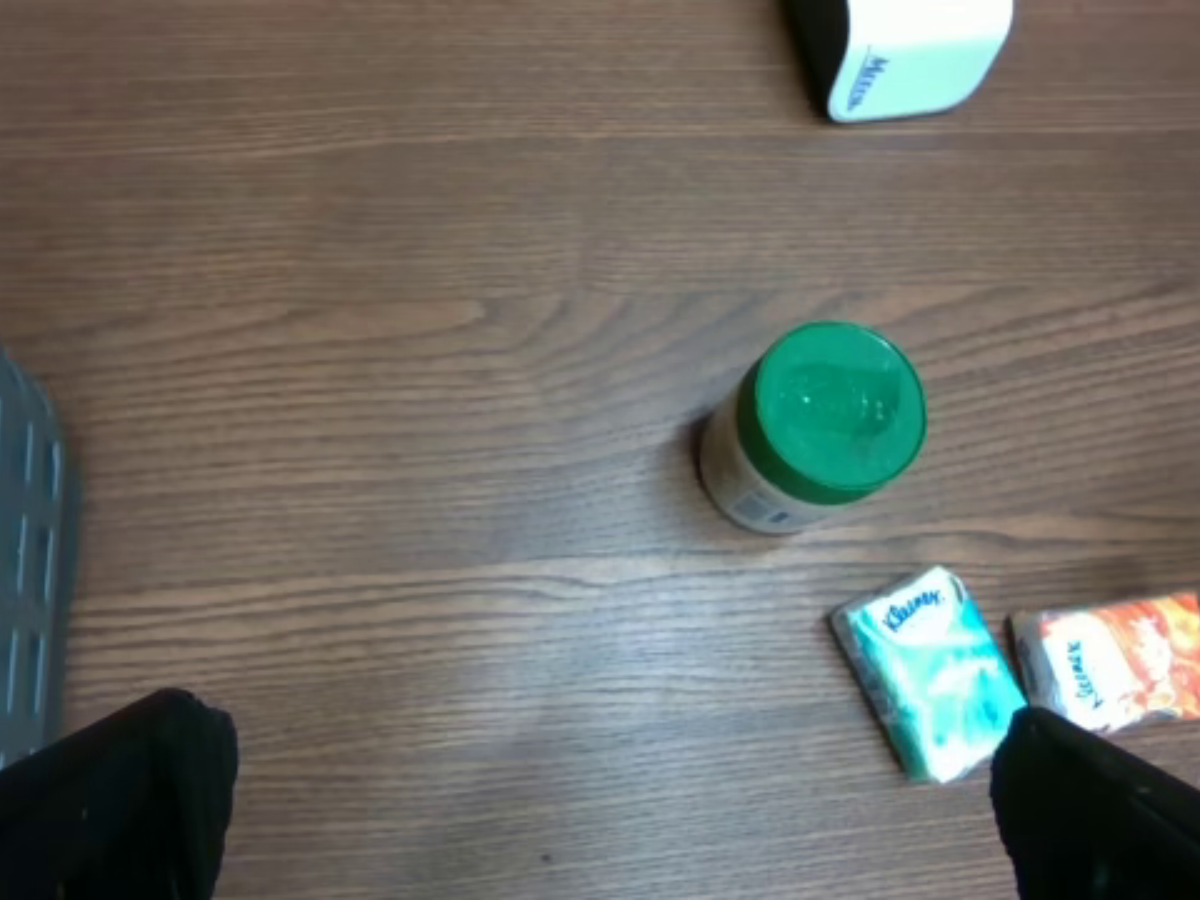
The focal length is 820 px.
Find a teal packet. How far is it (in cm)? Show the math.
Location: (933, 671)
Edge pixels: (893, 591), (979, 763)
Apparent span = √((979 - 893)² + (763 - 591)²) = 192 px
Real span ≈ 7.4 cm
Distance from the camera = focal length · real span / apparent span = 820 · 7.4 / 192 = 31.6 cm
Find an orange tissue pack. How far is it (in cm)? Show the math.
Location: (1116, 661)
Edge pixels: (1109, 604), (1125, 726)
Apparent span = √((1125 - 1109)² + (726 - 604)²) = 123 px
Real span ≈ 4.9 cm
Distance from the camera = focal length · real span / apparent span = 820 · 4.9 / 123 = 32.7 cm
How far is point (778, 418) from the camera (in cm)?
28.7
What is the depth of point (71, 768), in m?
0.07
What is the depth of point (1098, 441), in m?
0.40
